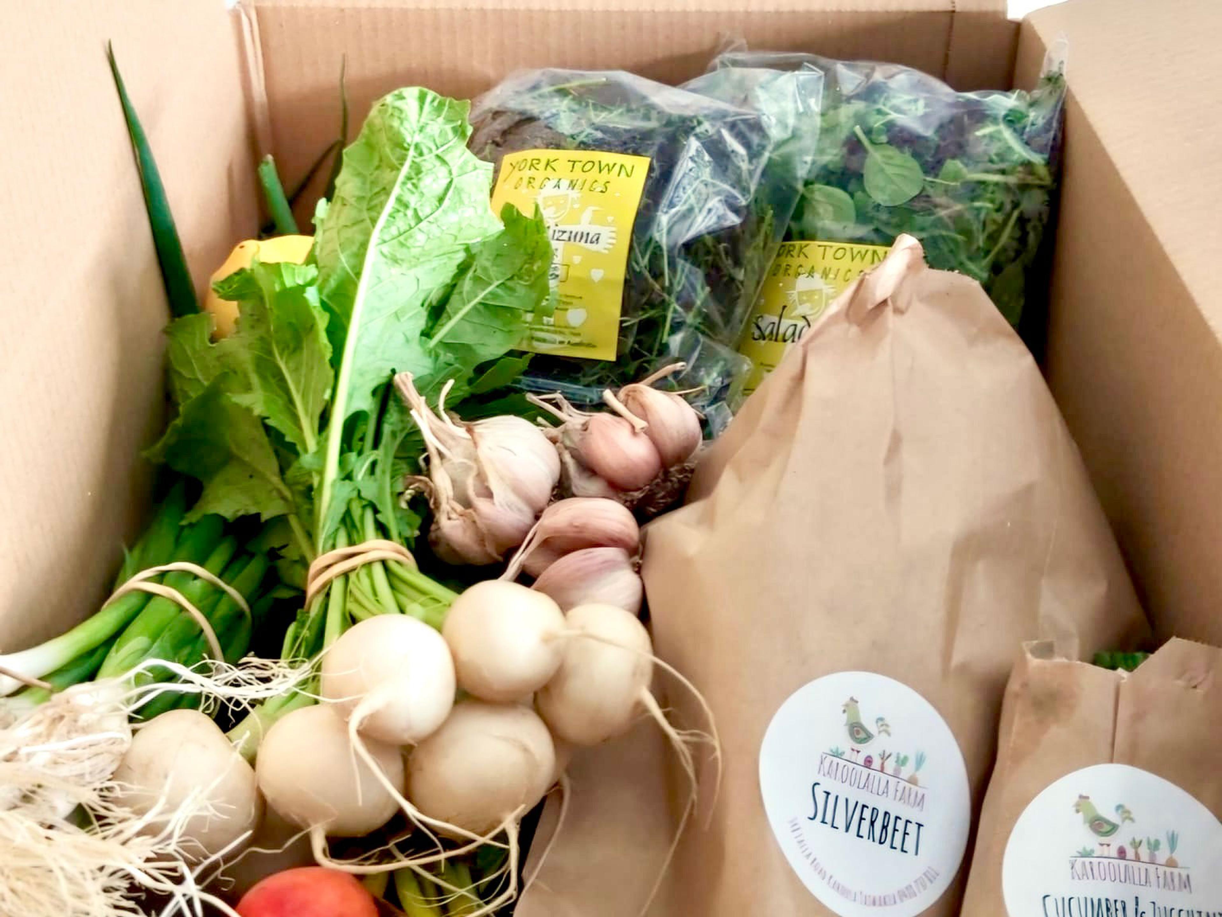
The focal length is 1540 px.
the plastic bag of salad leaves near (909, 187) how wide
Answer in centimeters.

Around 17.9 cm across.

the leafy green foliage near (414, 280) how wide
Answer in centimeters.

Around 9.5 cm across.

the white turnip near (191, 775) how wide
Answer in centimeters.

Around 5.3 cm across.

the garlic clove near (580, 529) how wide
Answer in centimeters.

Around 2.0 cm across.

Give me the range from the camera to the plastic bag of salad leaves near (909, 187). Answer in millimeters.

It's 717 mm away.

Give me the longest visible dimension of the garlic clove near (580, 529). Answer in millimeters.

Around 42 mm long.

